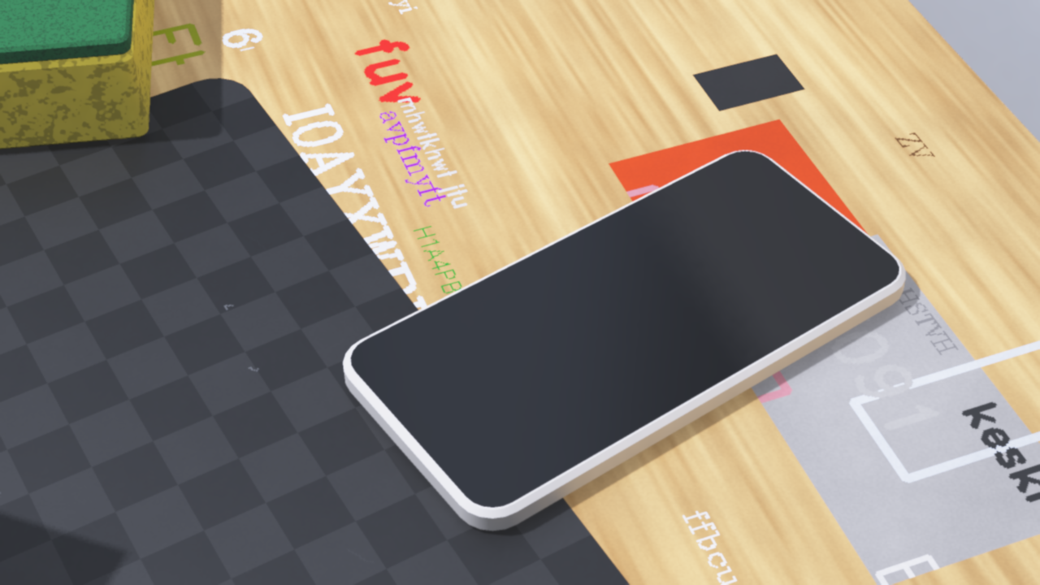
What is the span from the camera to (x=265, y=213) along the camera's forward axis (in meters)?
0.505

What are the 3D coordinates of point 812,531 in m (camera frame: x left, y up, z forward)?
(-0.072, -0.059, 0.422)

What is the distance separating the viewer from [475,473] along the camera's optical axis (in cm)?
42.5

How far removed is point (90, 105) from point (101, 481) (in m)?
0.135

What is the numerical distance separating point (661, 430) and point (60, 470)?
0.505ft

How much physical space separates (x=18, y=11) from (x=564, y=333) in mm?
195

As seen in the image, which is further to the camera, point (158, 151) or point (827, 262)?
point (158, 151)

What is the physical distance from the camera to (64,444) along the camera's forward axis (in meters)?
0.444

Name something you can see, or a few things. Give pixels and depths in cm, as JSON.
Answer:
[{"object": "phone", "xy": [617, 335], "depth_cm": 45.8}]

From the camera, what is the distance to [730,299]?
46.7cm

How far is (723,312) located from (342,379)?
10.4cm

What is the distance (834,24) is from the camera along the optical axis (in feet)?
1.865

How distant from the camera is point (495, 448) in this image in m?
0.431

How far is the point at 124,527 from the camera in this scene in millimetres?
424

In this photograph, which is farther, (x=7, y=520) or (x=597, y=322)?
(x=597, y=322)

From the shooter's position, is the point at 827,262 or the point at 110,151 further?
the point at 110,151

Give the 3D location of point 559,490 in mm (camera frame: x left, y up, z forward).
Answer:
(-10, -49, 425)

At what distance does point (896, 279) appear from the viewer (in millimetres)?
472
